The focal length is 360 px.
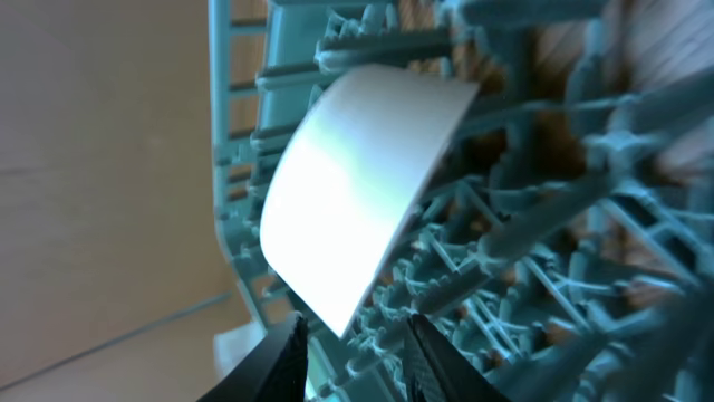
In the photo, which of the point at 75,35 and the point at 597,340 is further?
the point at 75,35

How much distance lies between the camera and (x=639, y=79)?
5.34 inches

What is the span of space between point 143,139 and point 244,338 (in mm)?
549

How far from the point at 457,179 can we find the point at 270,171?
229 mm

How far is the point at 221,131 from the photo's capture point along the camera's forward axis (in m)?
0.30

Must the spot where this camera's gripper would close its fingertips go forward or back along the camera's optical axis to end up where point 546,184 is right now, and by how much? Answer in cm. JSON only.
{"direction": "forward", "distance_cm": 6.6}

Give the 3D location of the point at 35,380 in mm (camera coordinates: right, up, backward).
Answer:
(-864, -489, -975)

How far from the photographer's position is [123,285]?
2.569ft

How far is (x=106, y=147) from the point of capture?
0.47 meters

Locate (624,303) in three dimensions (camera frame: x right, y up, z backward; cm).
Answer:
(12.2, -4.7, -16.2)

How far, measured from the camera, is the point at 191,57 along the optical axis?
1.386 feet

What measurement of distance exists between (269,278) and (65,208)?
1.104ft

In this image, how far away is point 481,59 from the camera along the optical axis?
0.605 feet

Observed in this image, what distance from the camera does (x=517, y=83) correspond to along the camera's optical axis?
16.4 centimetres

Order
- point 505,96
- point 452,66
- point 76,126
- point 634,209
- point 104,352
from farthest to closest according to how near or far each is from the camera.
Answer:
point 104,352 → point 76,126 → point 452,66 → point 505,96 → point 634,209

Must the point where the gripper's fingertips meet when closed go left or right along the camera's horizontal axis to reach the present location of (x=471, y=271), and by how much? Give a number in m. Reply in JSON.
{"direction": "right", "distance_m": 0.053}

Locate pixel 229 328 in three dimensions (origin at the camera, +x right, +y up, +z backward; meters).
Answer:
(-0.413, -0.429, -1.197)

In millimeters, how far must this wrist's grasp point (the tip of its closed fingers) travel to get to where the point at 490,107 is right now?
115

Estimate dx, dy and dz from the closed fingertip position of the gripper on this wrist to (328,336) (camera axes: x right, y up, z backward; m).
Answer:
(-0.027, -0.112, -0.293)

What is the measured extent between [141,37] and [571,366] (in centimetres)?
45.7

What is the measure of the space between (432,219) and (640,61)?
14.0 centimetres

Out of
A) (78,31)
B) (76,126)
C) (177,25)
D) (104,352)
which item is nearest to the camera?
(78,31)

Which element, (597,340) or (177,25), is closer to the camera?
(597,340)

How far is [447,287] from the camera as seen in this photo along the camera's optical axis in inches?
6.22

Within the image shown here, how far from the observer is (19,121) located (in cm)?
38.2

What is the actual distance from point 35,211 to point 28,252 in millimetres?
107

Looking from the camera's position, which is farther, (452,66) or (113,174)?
(113,174)
